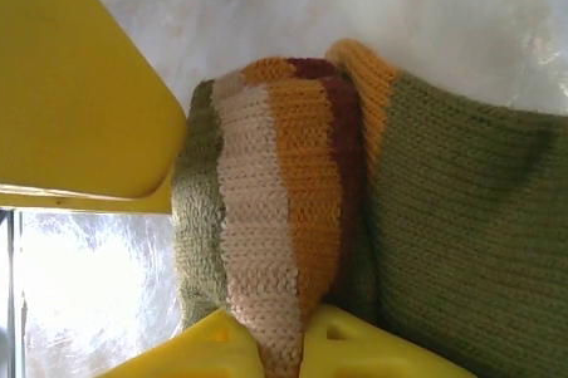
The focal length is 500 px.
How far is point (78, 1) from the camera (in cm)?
6.0
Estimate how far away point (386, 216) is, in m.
0.09
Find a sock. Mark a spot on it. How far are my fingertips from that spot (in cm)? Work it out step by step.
Where the fingertips would meet: at (269, 338), depth ≈ 9.3 cm
Sock: at (268, 183), depth ≈ 8.5 cm
Ahead = object depth − fingertip depth = 8.5 − 9.3 = -0.8 cm
Right of the fingertips ≈ 0.0 cm
Down from the fingertips ≈ -3.0 cm
Straight-line distance = √(ahead² + right² + down²) = √((-0.8)² + 0.0² + (-3.0)²) = 3.1 cm
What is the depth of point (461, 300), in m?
0.08
